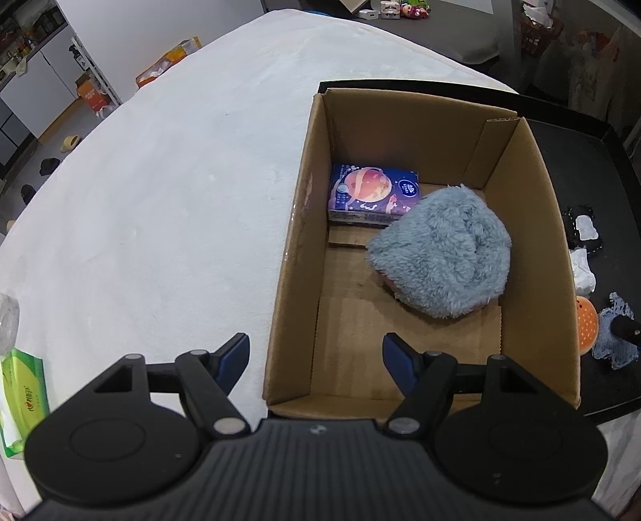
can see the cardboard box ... Yes.
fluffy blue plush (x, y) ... (441,253)
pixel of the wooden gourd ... No wooden gourd in view.
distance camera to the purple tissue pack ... 21.0 centimetres.
